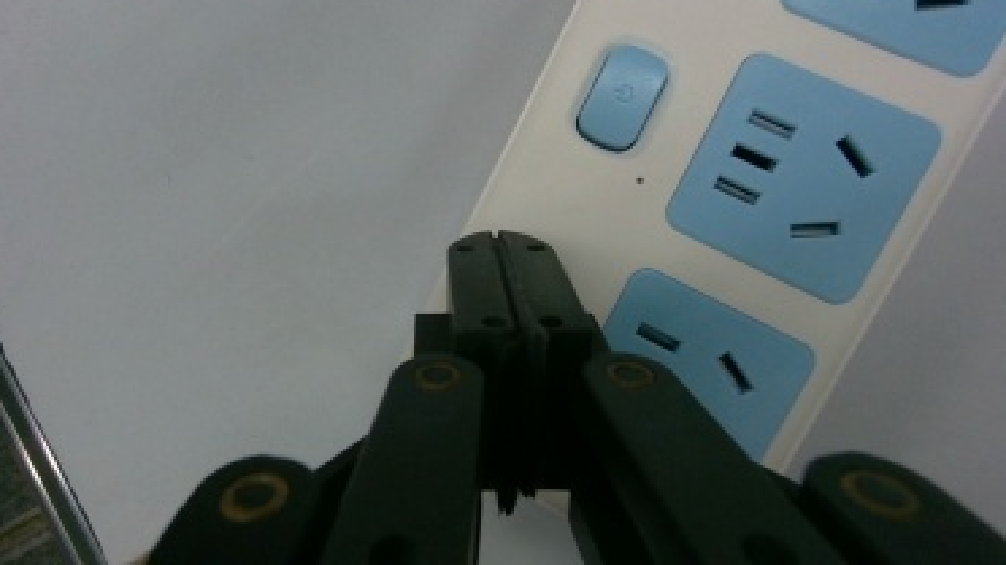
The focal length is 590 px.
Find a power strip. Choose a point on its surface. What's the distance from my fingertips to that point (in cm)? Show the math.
Where the fingertips would meet: at (499, 280), depth ≈ 11.4 cm
Power strip: at (780, 68), depth ≈ 10.1 cm
Forward = object depth - fingertip depth = 10.1 - 11.4 = -1.3 cm
Right of the fingertips ≈ 4.8 cm
Down from the fingertips ≈ -3.7 cm
Distance = sqrt(forward^2 + right^2 + down^2) = sqrt((-1.3)^2 + 4.8^2 + (-3.7)^2) = 6.2 cm
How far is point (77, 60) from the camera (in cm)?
16.3
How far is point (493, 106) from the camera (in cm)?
14.1
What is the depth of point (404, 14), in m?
0.145
